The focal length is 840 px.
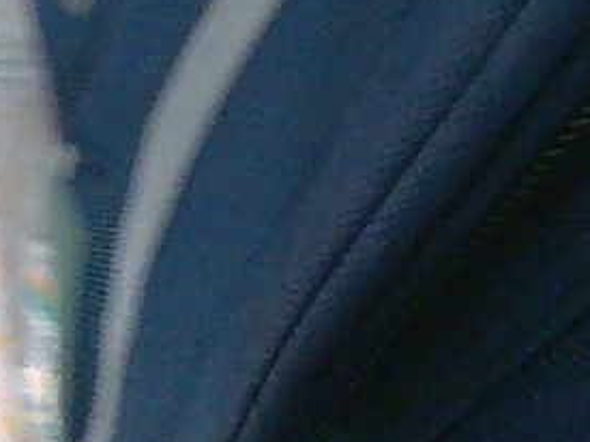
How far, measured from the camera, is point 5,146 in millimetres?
654

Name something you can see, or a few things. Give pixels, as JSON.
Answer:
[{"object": "student bag", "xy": [535, 187]}]

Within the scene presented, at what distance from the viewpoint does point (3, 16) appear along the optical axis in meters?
0.644

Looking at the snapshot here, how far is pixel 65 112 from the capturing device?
1.059ft

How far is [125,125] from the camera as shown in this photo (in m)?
0.274

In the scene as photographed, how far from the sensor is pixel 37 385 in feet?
1.911

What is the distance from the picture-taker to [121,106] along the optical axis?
277 mm
